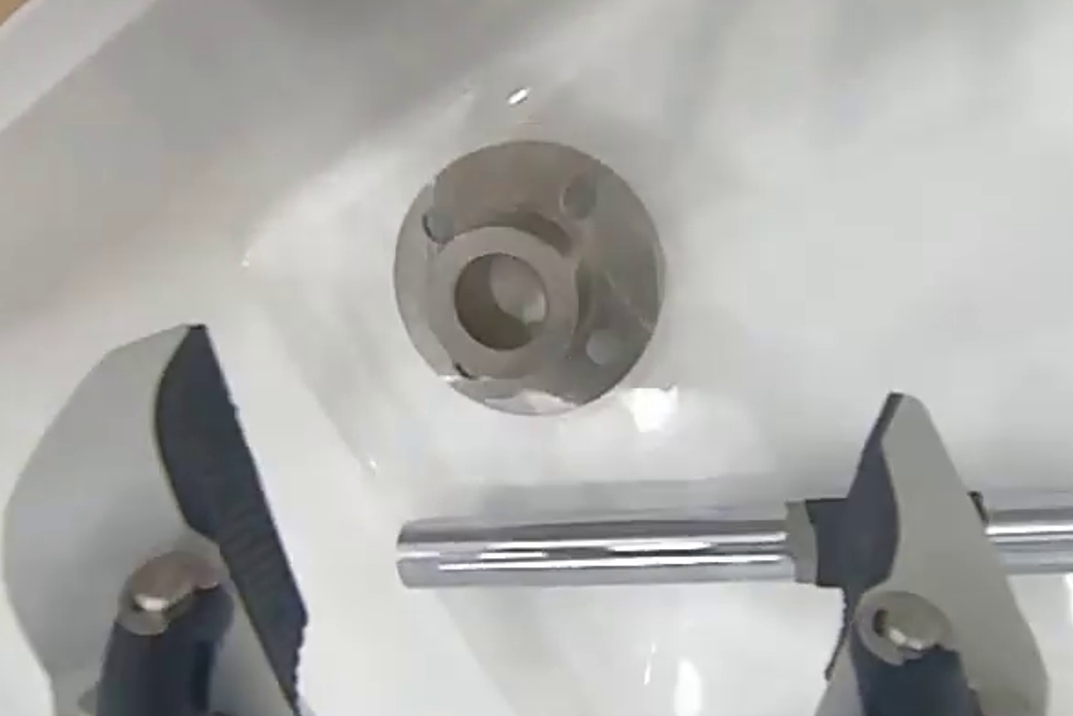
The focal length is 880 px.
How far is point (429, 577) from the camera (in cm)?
19.8
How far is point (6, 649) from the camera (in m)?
0.123
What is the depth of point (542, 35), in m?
0.163
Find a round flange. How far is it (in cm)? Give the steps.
Pixel: (524, 270)
Opposite edges: (394, 277), (661, 277)
Span in the image = 661 - 394 = 267 px
Actual span ≈ 5.2 cm
Depth = focal length · actual span / span in the image = 880 · 5.2 / 267 = 17.1 cm
